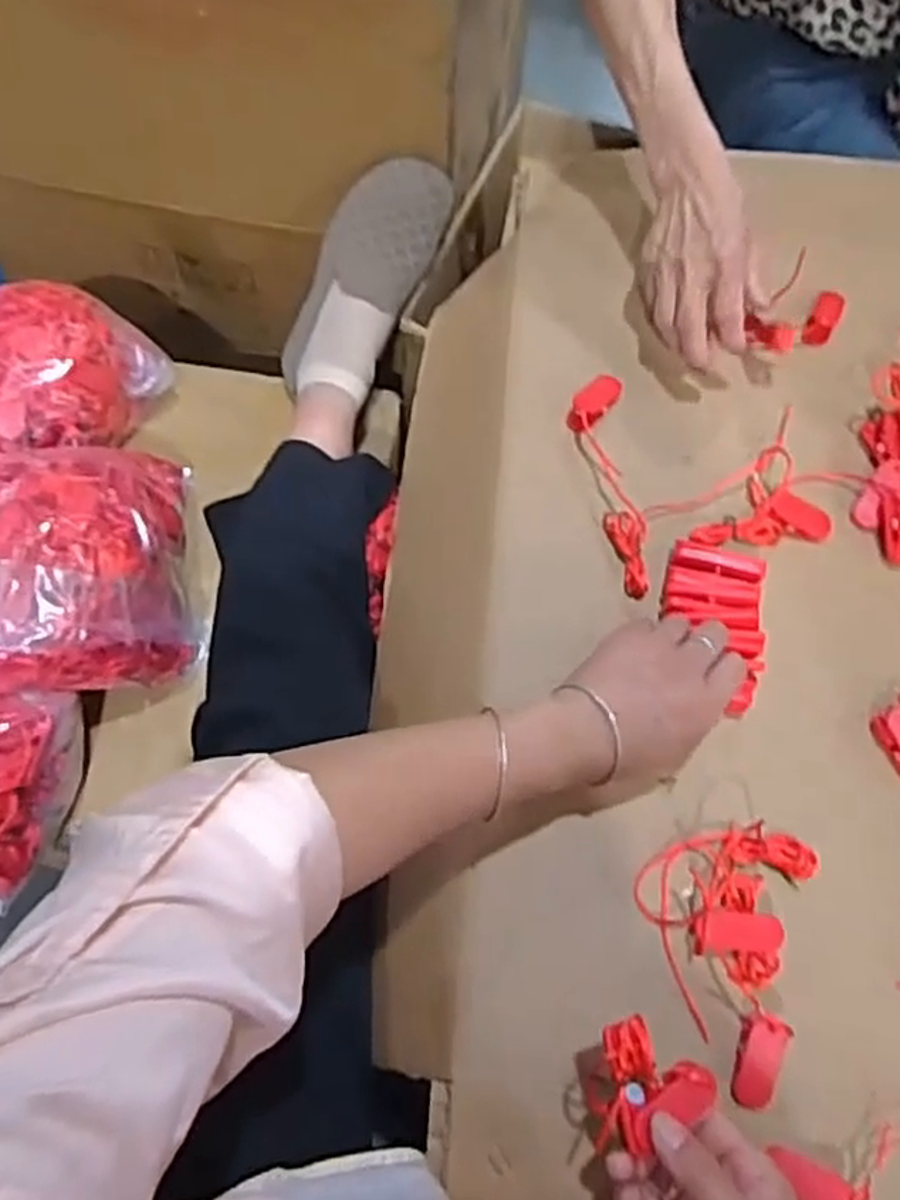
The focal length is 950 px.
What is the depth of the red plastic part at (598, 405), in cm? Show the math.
Opposite edges: (617, 378), (569, 428)
True size ≈ 4.9 cm
Apparent size = √((617 - 569)² + (428 - 378)²) = 69 px
Distance = focal length · true size / apparent size = 950 · 4.9 / 69 = 67.5 cm
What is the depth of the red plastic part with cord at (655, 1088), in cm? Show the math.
Opposite edges: (638, 1015), (639, 1160)
True size ≈ 7.2 cm
Apparent size = √((639 - 638)² + (1160 - 1015)²) = 145 px
Distance = focal length · true size / apparent size = 950 · 7.2 / 145 = 47.2 cm
